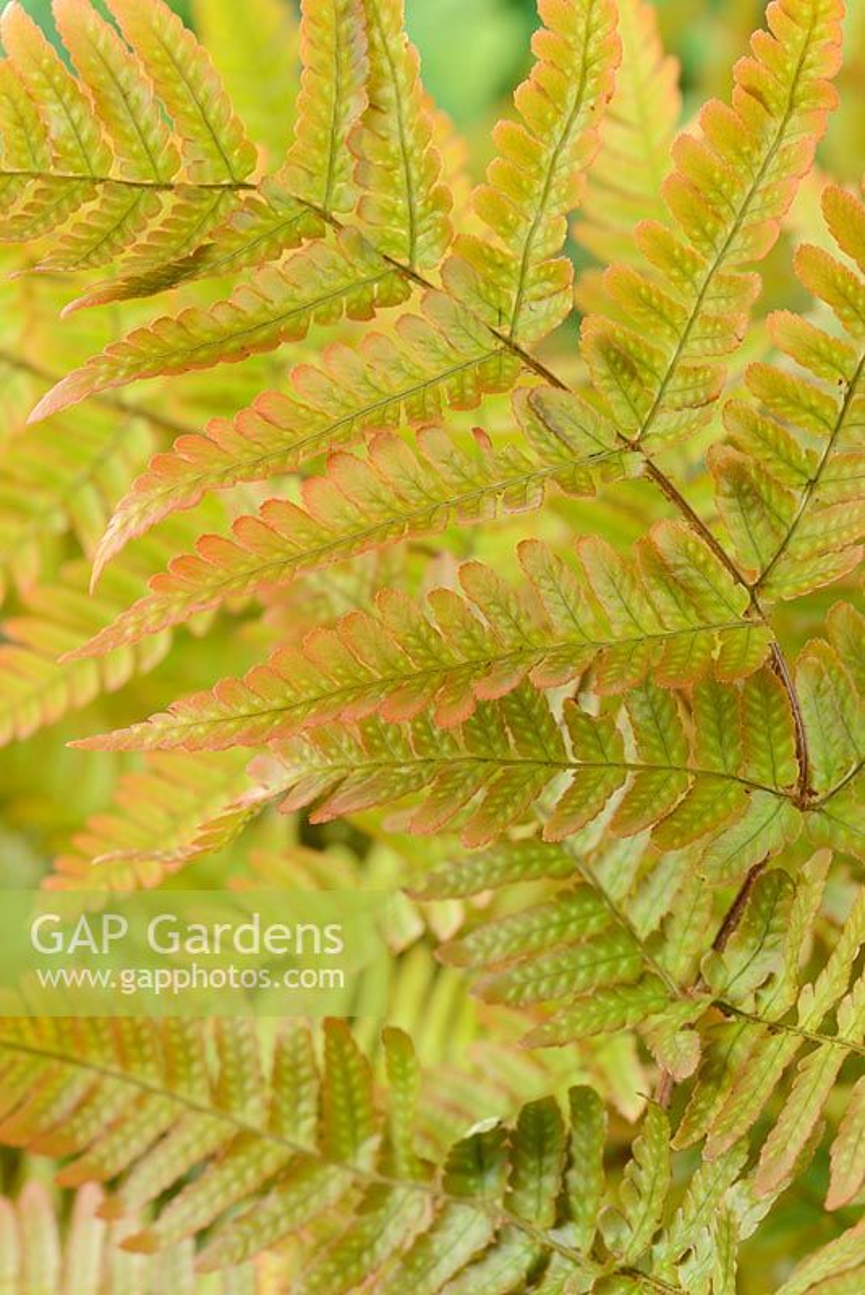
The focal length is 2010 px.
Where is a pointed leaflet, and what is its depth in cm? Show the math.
Location: (431, 656)
Edges: (91, 743), (732, 612)
Apparent span = √((732 - 91)² + (743 - 612)²) = 654 px
Physical span ≈ 10.0 cm
Distance = focal length × physical span / apparent span = 2010 × 10.0 / 654 = 30.7 cm
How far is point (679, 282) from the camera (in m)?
0.30
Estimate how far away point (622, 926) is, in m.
0.35
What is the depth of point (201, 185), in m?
0.30
